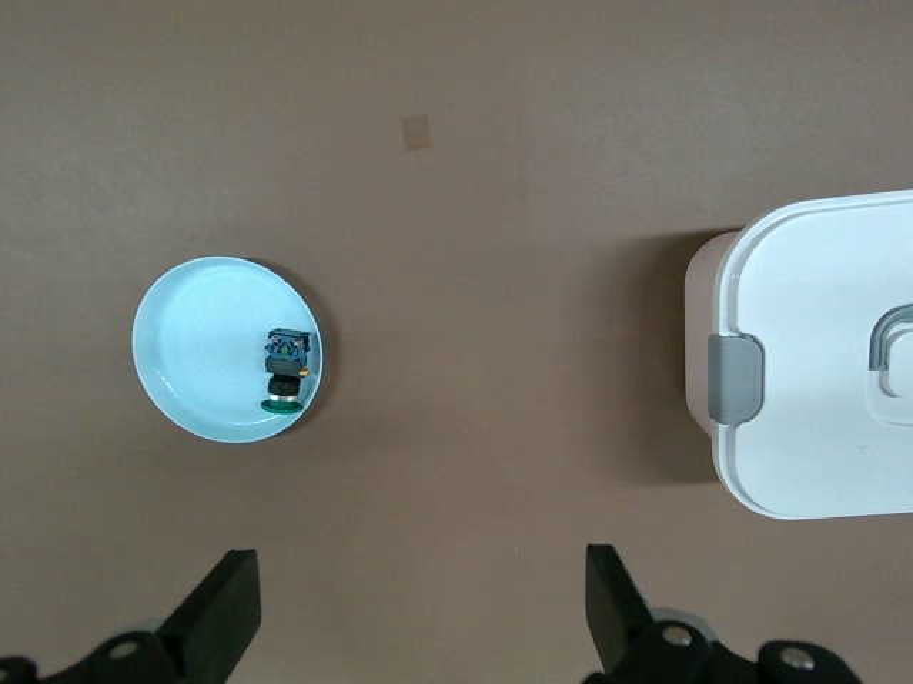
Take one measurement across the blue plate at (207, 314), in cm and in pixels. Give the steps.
Real size: about 18.4 cm
Edge pixels: (227, 257), (227, 442)
Apparent size = 442 - 257 = 185 px
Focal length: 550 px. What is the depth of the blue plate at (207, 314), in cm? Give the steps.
Depth = focal length * real size / apparent size = 550 * 18.4 / 185 = 54.7 cm
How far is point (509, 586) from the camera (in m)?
0.598
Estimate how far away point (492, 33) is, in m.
0.485
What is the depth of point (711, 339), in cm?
39.6
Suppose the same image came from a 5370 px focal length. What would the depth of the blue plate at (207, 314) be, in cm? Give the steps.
Depth = focal length * real size / apparent size = 5370 * 18.4 / 185 = 534.1 cm
